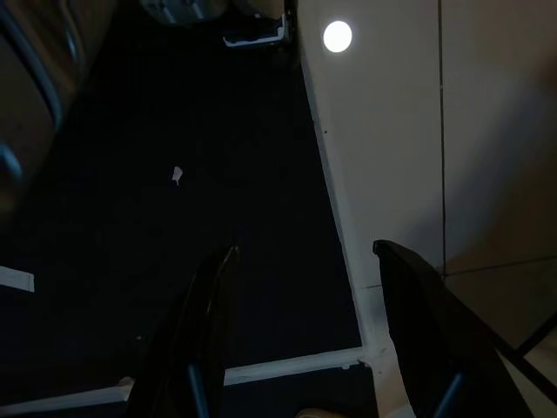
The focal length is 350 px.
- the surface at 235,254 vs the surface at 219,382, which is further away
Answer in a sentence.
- Of the two, the surface at 235,254 and the surface at 219,382, the farther is the surface at 235,254.
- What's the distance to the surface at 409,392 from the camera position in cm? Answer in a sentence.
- Along the camera's viewing axis, the surface at 409,392 is 8.3 cm out.
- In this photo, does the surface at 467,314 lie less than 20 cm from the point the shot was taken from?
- Yes
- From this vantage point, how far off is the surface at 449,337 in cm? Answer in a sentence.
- Relative to the camera, the surface at 449,337 sits at a depth of 6.9 cm.
